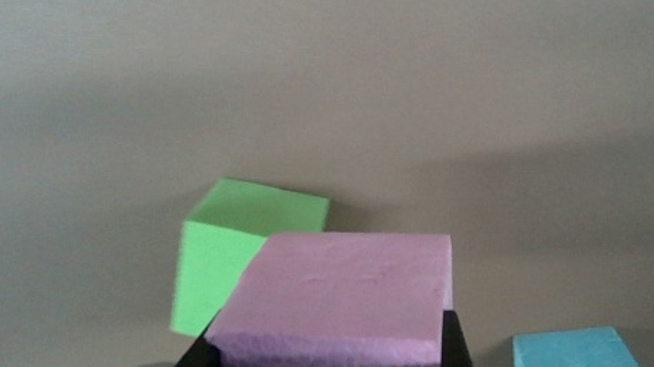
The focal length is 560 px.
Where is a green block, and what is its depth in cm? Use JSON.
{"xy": [240, 214], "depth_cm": 26.7}
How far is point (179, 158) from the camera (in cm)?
30.6
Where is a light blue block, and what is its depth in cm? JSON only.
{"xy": [586, 360], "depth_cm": 30.5}
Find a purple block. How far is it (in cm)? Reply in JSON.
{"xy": [327, 331], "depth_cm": 12.5}
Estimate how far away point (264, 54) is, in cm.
29.0
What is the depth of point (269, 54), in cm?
29.0
